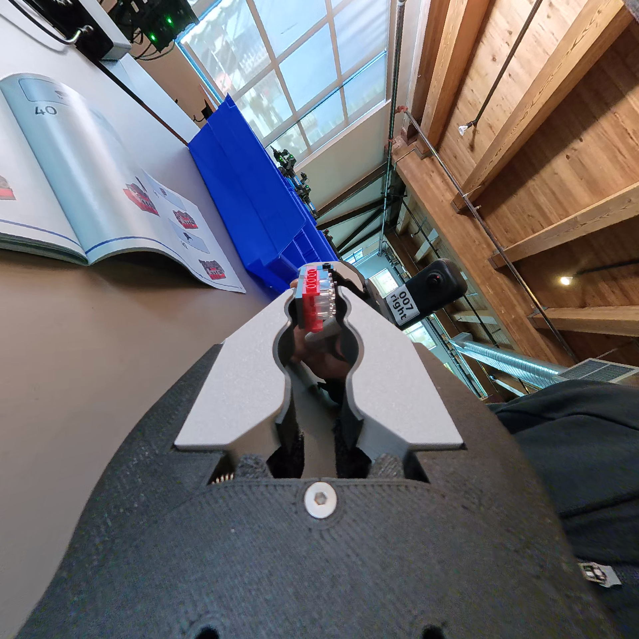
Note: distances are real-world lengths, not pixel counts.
How far apart, point to point, are the spot at (200, 101) and the spot at (397, 322)?
Answer: ~3246 mm
State how much farther from the camera the spot at (200, 101) is than the spot at (230, 140).
Answer: About 2116 mm.
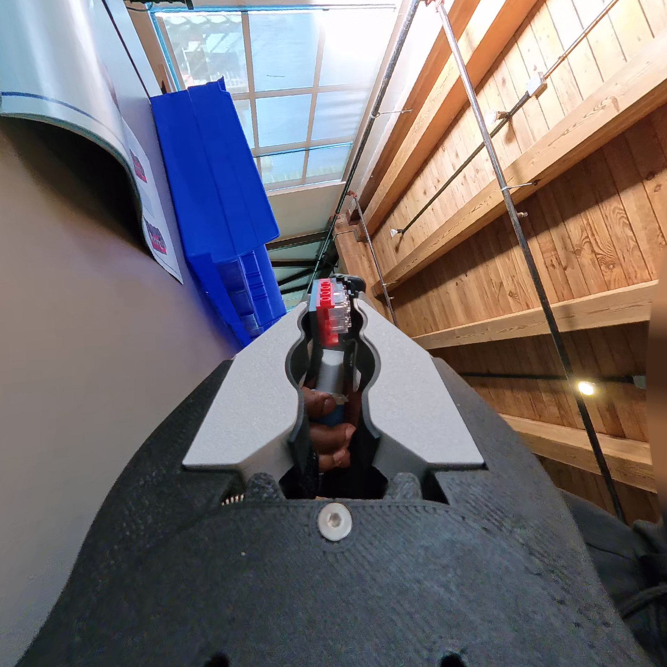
How far apart, point to point, are the spot at (615, 451) and the spot at (634, 433)?
Answer: ~215 mm
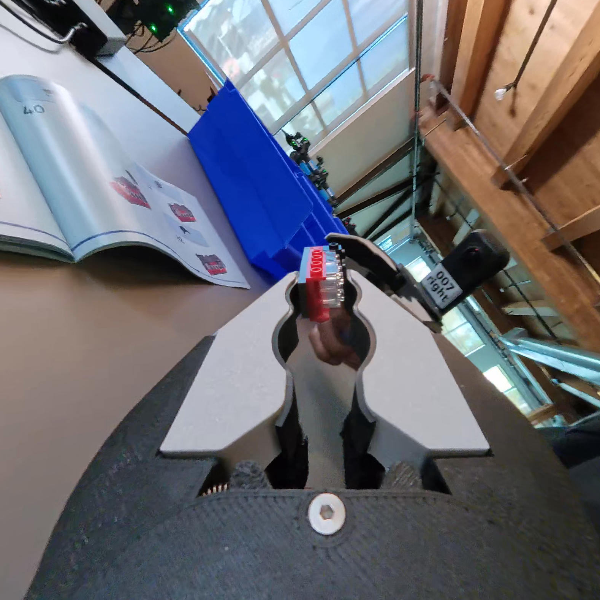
How far apart, point to point, are the spot at (40, 438) and the spot at (11, 365)?
Answer: ~29 mm
